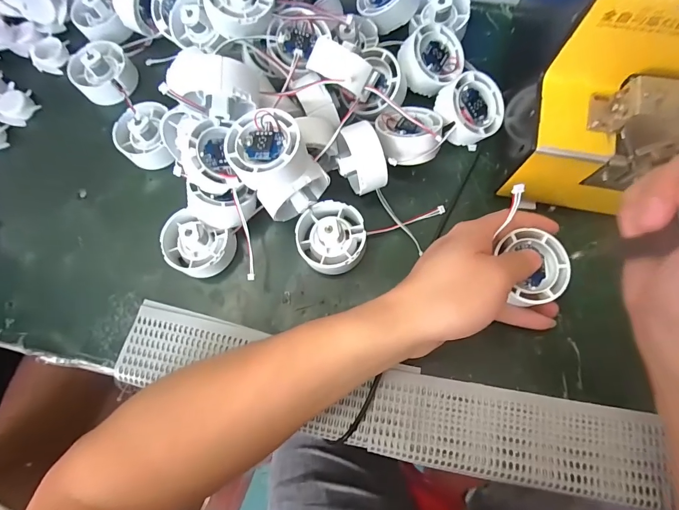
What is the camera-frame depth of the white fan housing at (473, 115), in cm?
31.7
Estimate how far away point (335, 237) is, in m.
0.288
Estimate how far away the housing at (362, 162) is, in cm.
30.2
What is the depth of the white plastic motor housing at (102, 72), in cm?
36.0
